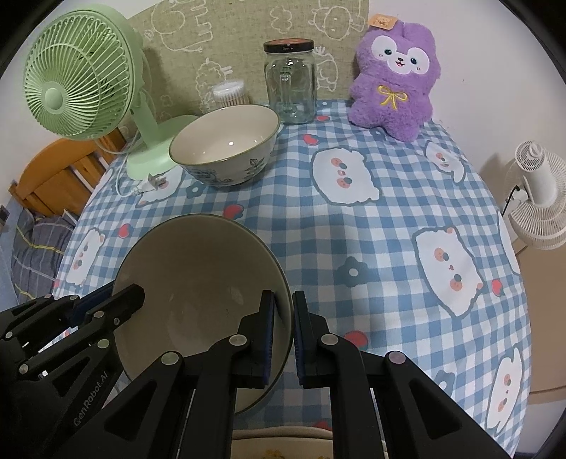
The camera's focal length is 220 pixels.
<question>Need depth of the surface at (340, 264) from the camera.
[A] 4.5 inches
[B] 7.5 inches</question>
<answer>B</answer>
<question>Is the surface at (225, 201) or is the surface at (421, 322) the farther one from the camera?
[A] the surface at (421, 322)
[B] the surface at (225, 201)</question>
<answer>B</answer>
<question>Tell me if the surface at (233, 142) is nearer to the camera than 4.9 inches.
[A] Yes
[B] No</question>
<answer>B</answer>
